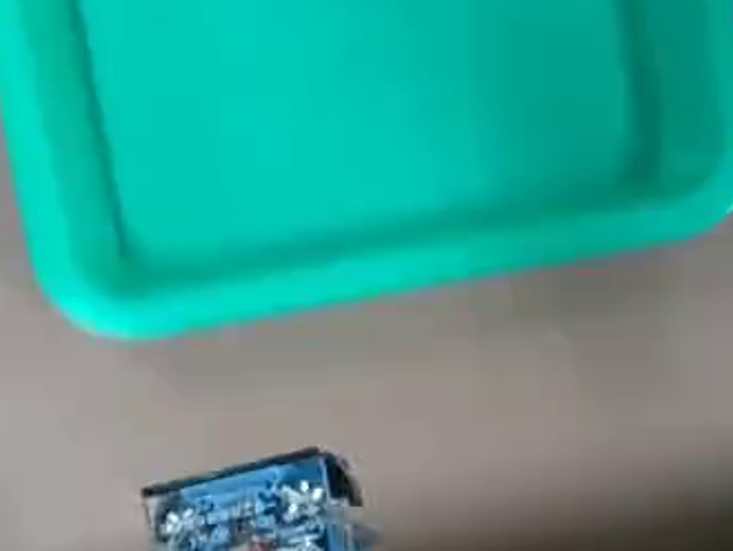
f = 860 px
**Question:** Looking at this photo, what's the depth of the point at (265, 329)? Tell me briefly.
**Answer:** 337 mm from the camera.

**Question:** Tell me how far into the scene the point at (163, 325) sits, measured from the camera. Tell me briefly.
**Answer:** Looks like 305 mm.

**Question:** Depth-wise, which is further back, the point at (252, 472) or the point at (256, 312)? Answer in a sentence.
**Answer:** The point at (256, 312), it's more distant.

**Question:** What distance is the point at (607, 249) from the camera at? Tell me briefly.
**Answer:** 306 mm, roughly.

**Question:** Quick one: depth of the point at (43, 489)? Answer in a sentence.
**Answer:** It's 338 mm away.

